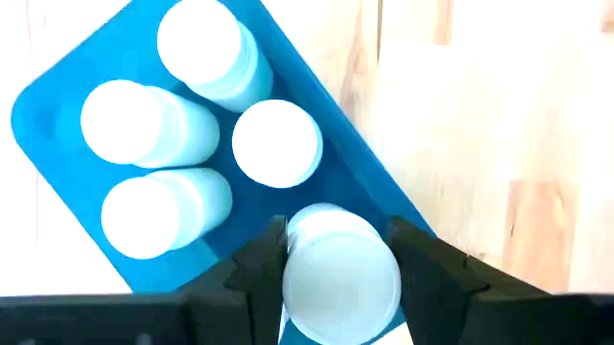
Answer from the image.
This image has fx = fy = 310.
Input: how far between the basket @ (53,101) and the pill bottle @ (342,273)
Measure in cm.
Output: 15.0 cm
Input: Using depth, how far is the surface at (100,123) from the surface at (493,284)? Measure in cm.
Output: 14.9 cm
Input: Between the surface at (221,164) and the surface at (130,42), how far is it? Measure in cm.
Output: 8.4 cm
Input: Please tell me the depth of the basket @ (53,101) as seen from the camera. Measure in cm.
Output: 14.1 cm
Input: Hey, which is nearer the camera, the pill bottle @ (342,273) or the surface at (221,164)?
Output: The pill bottle @ (342,273)
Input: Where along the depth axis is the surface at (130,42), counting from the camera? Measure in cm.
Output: 14.1 cm
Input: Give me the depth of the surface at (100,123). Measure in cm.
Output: 13.0 cm
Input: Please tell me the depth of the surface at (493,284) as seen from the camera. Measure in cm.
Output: 6.1 cm
